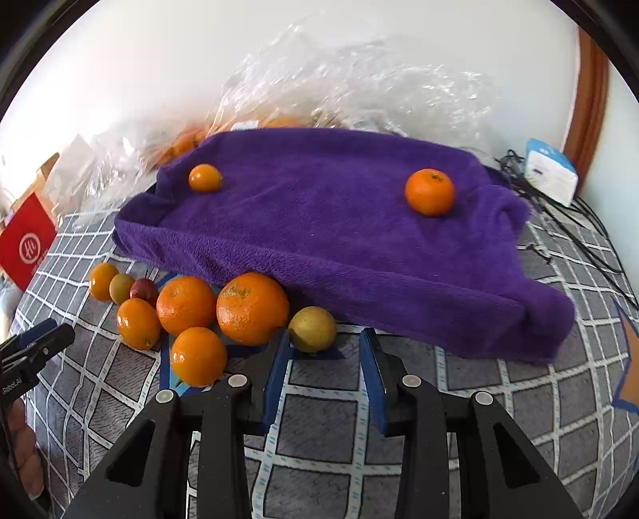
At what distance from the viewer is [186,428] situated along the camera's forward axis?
58 mm

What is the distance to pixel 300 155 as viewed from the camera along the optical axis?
0.268 meters

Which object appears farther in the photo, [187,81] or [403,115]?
[187,81]

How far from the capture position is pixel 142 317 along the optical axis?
0.391ft

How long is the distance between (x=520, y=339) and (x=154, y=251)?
25.4 centimetres

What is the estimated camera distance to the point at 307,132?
25.8 centimetres

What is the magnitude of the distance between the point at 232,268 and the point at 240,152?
21.1cm

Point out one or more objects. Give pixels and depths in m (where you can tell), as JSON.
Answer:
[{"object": "yellow-green fruit", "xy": [312, 328], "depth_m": 0.118}, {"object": "kumquat", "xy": [205, 178], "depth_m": 0.216}, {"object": "red fruit", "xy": [144, 290], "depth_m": 0.139}, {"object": "mandarin", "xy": [429, 192], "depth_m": 0.171}, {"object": "purple towel", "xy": [340, 240], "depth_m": 0.176}, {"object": "white-blue box", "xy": [551, 172]}]

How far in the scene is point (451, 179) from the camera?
0.725 ft

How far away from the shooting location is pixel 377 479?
8.1 centimetres

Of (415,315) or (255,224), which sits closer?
(415,315)

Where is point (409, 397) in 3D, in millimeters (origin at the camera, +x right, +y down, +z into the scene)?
(26, 39, 66)

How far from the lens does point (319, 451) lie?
9.3cm

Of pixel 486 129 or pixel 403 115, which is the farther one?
pixel 486 129

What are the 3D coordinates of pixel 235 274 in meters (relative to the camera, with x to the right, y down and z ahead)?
(-0.054, 0.002, 0.141)

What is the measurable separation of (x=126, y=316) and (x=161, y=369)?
1.58 inches

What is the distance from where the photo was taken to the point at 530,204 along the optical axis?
0.717 ft

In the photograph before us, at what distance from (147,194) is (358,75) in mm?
323
